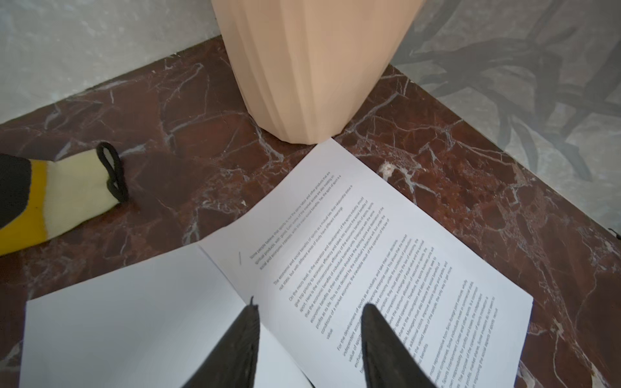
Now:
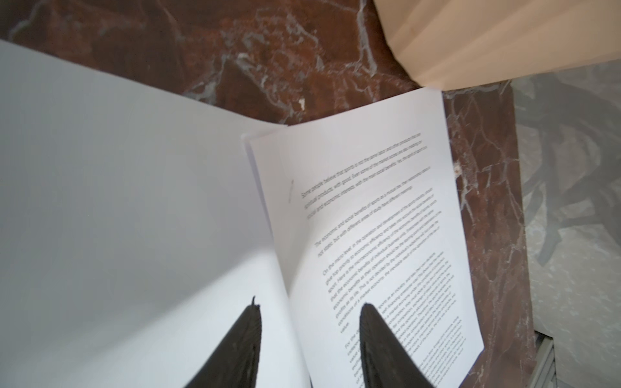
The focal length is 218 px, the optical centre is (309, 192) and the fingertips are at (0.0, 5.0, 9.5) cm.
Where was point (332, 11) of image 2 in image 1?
[243, 150]
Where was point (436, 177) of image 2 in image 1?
[362, 188]
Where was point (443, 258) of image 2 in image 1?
[410, 239]
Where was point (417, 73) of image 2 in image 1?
[307, 140]
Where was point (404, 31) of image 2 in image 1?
[280, 131]
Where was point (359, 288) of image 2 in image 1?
[330, 299]
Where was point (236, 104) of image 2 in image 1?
[209, 224]
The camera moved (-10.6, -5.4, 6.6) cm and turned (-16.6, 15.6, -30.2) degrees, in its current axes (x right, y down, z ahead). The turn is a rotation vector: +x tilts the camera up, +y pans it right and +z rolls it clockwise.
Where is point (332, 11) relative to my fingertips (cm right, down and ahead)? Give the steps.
In image 1: (243, 150)
Lens distortion: small
Corrected for the turn = (243, 150) rotated by (16.6, -15.6, 30.2) degrees = (218, 16)
Shift in x = 218 − 332 = -114 px
Pixels from centre = 218 − 309 = -91 px
Depth = (focal length × move right − pixels from centre × move ahead) / shift = (218 × (-10.6) − (-91) × 6.6) / (-114) = (-2310.8 − (-600.6)) / (-114) = -1710.2 / (-114) = 15.0 cm
Right of the camera ≈ 1.6 cm
Down from the camera ≈ -11.7 cm
From the fingertips = (right, down, depth) − fingertips = (1.6, -11.7, 15.0) − (0.0, 5.0, 9.5) = (1.6, -16.7, 5.5) cm
Between the fingers? no
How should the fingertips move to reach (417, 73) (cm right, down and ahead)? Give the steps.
In image 1: (307, 140)
Lens distortion: small
Corrected for the turn = (307, 140) rotated by (16.6, -15.6, 30.2) degrees = (294, 57)
Shift in x = 294 − 417 = -123 px
Pixels from centre = 294 − 309 = -15 px
Depth = (focal length × move right − pixels from centre × move ahead) / shift = (218 × (-10.6) − (-15) × 6.6) / (-123) = (-2310.8 − (-99)) / (-123) = -2211.8 / (-123) = 18.0 cm
Right of the camera ≈ 8.9 cm
Down from the camera ≈ -9.3 cm
From the fingertips = (right, down, depth) − fingertips = (8.9, -9.3, 18.0) − (0.0, 5.0, 9.5) = (8.9, -14.3, 8.5) cm
Between the fingers? no
